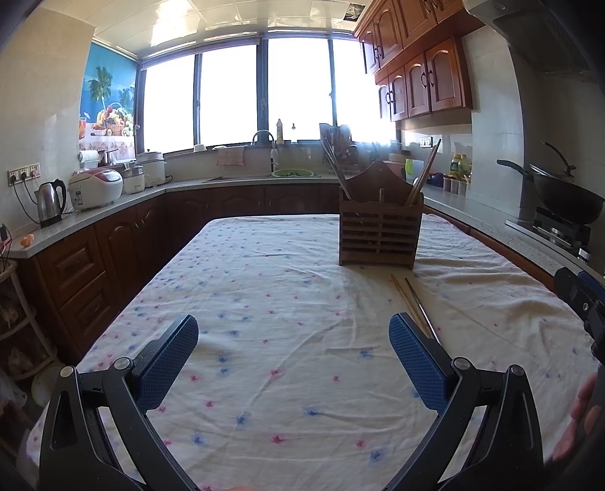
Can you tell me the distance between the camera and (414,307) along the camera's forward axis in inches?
11.00

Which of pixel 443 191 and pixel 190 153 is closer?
pixel 443 191

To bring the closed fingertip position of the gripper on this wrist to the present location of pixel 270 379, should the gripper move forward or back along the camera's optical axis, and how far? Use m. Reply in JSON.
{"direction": "forward", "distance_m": 0.059}

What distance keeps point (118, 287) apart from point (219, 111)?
1.81m

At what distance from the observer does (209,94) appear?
1828 millimetres

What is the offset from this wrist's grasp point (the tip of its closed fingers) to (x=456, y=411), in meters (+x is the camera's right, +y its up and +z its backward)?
(0.045, -0.010, 0.091)

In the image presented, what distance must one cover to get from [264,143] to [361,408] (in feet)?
6.63

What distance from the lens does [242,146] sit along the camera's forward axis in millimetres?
1844

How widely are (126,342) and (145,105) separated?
2641 mm

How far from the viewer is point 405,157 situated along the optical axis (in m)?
1.71

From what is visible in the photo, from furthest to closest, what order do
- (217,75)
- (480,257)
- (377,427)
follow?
(217,75) > (480,257) > (377,427)

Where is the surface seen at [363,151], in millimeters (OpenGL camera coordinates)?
(592, 784, -1722)

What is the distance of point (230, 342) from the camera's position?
0.24 m

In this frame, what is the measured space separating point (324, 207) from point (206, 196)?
78.2 cm

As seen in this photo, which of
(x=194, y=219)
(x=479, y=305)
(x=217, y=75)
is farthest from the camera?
(x=217, y=75)

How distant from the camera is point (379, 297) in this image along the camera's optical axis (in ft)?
1.02

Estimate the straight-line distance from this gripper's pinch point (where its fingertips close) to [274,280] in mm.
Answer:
235

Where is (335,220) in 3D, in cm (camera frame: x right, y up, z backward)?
(13.0, 8.2, -67.8)

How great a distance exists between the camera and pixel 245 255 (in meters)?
0.46

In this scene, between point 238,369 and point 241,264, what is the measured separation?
240 mm

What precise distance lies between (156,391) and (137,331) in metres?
0.23

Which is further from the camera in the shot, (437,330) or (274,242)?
(274,242)

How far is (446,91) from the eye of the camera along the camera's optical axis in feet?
2.67

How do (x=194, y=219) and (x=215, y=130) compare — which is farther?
(x=215, y=130)

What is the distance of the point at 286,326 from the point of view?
0.862 ft

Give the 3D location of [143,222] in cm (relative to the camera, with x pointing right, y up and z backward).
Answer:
(-88.4, 15.4, -119.8)

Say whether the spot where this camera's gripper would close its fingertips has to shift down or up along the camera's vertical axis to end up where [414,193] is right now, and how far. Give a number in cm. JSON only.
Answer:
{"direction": "up", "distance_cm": 12.8}
